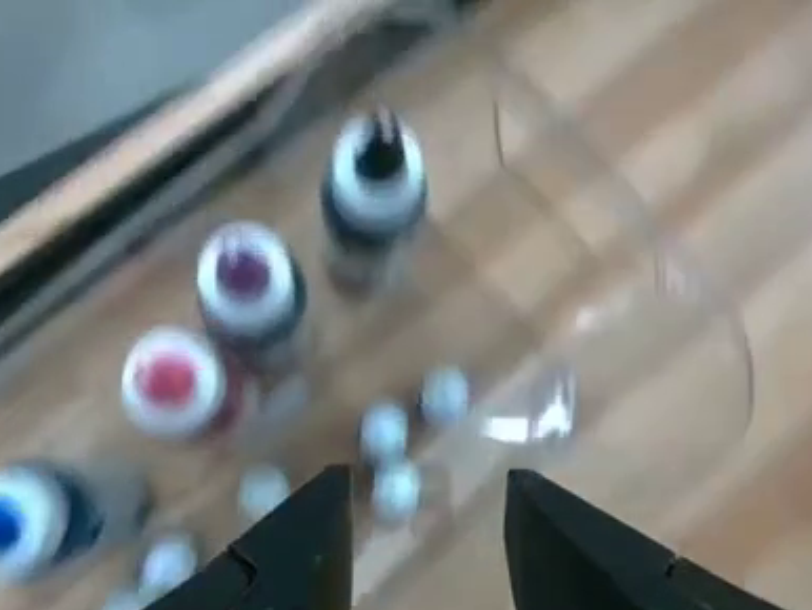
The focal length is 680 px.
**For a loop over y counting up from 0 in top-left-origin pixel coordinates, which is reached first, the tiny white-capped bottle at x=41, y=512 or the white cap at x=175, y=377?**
The white cap.

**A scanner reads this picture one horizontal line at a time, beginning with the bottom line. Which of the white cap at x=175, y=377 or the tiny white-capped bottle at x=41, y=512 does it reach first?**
The tiny white-capped bottle.

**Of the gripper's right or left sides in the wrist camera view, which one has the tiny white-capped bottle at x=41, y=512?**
Left.

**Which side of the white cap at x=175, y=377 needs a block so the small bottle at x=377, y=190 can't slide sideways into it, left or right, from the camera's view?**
Right.

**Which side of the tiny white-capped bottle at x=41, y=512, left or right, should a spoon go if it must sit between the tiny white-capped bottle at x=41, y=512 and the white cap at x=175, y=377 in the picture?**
Right.

